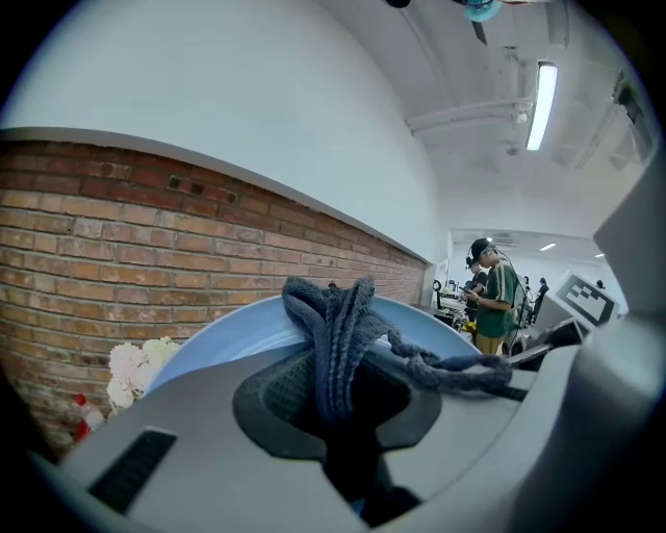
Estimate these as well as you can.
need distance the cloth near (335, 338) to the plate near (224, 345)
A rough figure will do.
9 centimetres.

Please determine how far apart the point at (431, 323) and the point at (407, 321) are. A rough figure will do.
2 centimetres.

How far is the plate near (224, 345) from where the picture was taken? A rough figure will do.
10 centimetres.

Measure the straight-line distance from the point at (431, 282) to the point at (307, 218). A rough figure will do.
258 centimetres.

